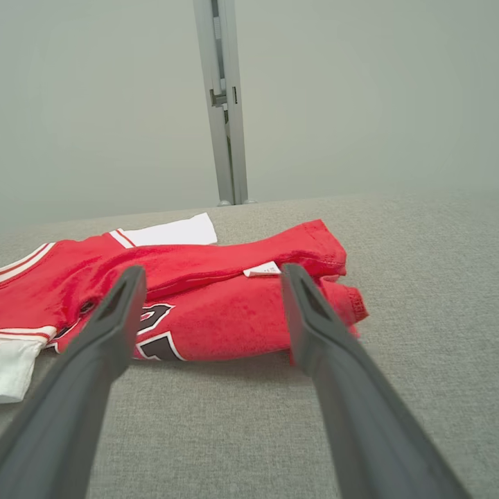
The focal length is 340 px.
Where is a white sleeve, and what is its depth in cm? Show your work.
Position in the image: (190, 231)
Endpoints: (122, 244), (213, 227)
Span in pixels = √((213 - 122)² + (244 - 227)²) = 93 px
Actual span ≈ 11.5 cm
Distance = focal length × actual span / span in pixels = 340 × 11.5 / 93 = 42.0 cm
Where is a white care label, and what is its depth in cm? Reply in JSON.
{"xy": [267, 269], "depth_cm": 26.8}
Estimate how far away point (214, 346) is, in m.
0.231
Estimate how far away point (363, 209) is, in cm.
44.5
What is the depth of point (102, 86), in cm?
77.4
